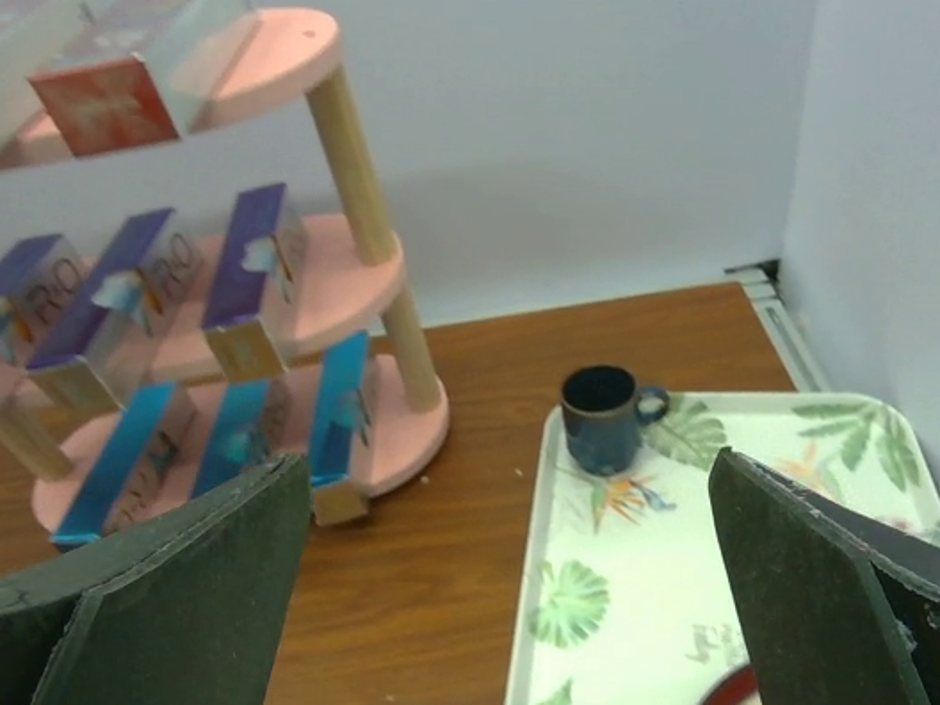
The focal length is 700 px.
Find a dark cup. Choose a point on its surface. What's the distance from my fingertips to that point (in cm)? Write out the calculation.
Where the fingertips would meet: pixel (508, 467), depth ≈ 14.9 cm
Dark cup: pixel (600, 397), depth ≈ 59.8 cm
Forward = object depth - fingertip depth = 59.8 - 14.9 = 44.9 cm
Right of the fingertips ≈ 7.5 cm
Down from the fingertips ≈ -0.5 cm
Total distance = √(forward² + right² + down²) = √(44.9² + 7.5² + (-0.5)²) = 45.5 cm
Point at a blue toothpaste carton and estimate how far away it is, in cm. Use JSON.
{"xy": [95, 358], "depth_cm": 43.2}
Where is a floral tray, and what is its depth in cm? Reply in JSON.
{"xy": [629, 631], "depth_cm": 49.4}
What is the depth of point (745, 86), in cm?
67.5
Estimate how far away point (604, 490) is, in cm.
58.7
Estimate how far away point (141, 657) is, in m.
0.08
